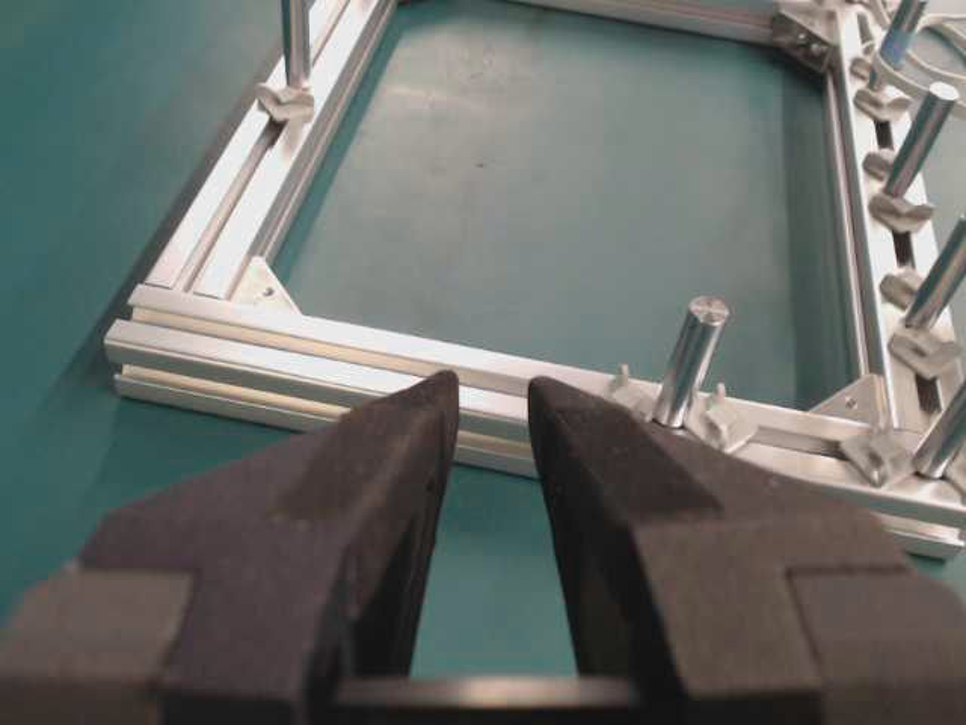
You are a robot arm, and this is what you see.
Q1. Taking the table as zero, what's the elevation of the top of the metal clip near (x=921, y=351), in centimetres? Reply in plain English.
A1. Its top is 3.4cm up.

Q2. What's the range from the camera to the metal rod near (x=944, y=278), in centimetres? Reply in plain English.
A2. Maybe 33.8cm.

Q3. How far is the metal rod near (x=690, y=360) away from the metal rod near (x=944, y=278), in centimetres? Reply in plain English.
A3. I'd say 11.1cm.

